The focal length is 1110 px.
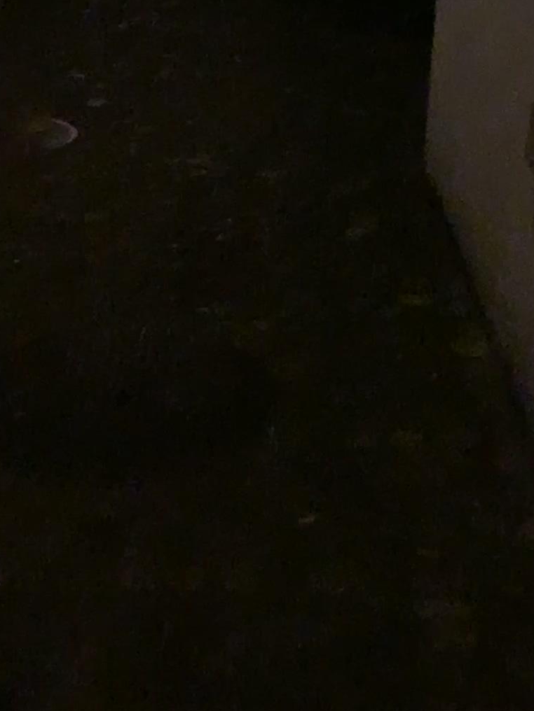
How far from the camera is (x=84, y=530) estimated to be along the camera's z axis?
2.19 meters

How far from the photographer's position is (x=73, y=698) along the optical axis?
1.80m

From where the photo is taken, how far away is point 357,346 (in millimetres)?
2856

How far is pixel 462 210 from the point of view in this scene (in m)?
3.16

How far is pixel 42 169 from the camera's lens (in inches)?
161

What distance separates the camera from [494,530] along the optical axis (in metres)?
2.19

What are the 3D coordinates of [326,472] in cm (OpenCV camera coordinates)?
(12, 25, 237)

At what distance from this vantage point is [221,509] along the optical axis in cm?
226

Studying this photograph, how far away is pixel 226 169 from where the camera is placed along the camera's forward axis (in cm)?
413

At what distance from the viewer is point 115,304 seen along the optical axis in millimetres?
3046
